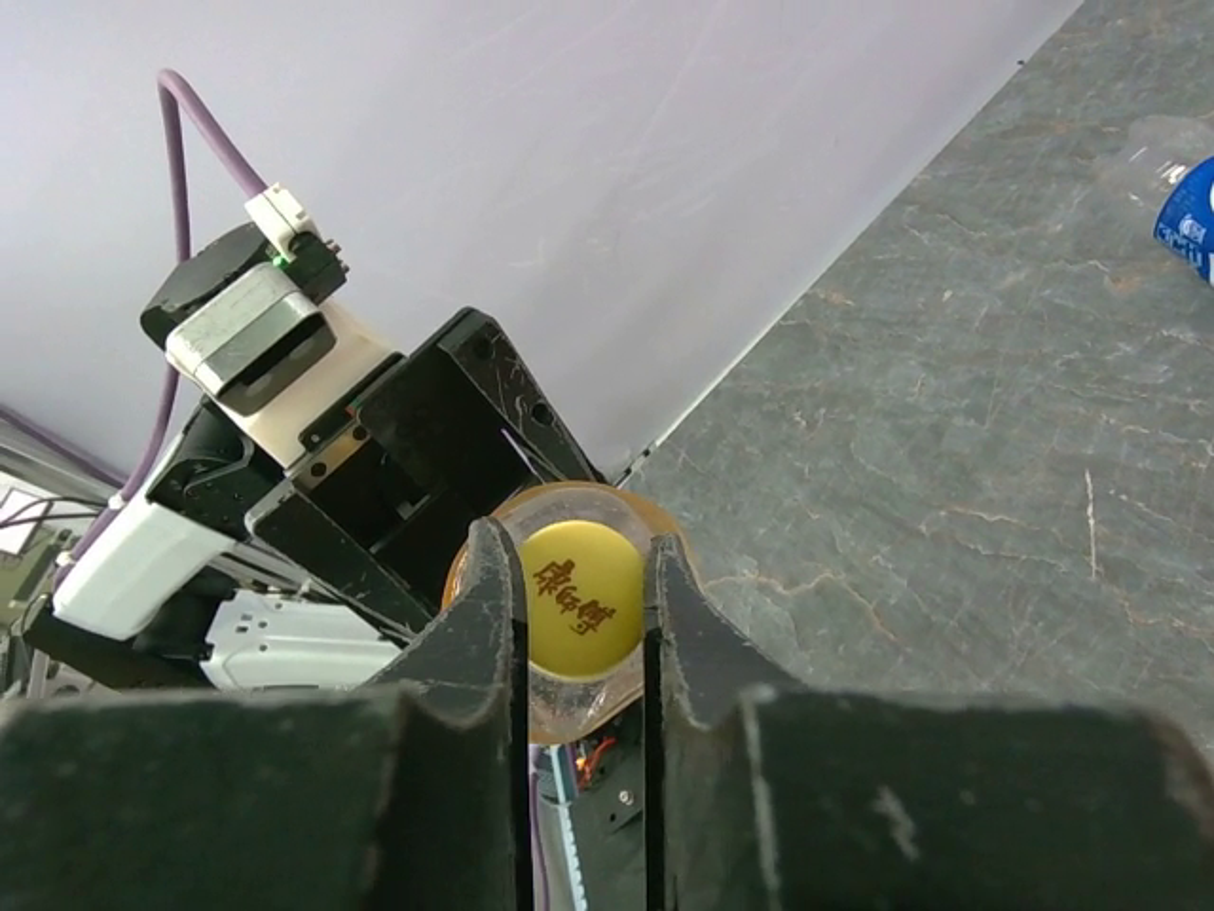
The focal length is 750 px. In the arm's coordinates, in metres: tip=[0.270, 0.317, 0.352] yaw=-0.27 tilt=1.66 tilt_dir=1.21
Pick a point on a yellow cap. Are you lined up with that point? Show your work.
Yellow cap: pixel (583, 570)
Where the gripper would land if lowered vertically: (1169, 898)
Offset right in the image ≈ 0.010 m, after correcting for the viewing angle (in raw pixels, the point is left of the landing spot)
Offset up in the image ≈ -0.019 m, after correcting for the viewing angle (in raw pixels, the point is above the landing spot)
Image right, in the arm's axes = (cos(yaw), sin(yaw)) = (cos(-0.27), sin(-0.27)) = (0.964, -0.267)
Image up, in the arm's axes = (-sin(yaw), cos(yaw)) = (0.267, 0.964)
Move = offset right × image right + offset up × image up = 0.010 × (0.964, -0.267) + (-0.019) × (0.267, 0.964) = (0.005, -0.021) m
Goal = tip + move = (0.270, 0.317) + (0.005, -0.021) = (0.275, 0.296) m
Distance to move = √(0.005² + (-0.021)²) = 0.022 m
Lined up (within 0.02 m)? 0.022 ≥ 0.02, so no
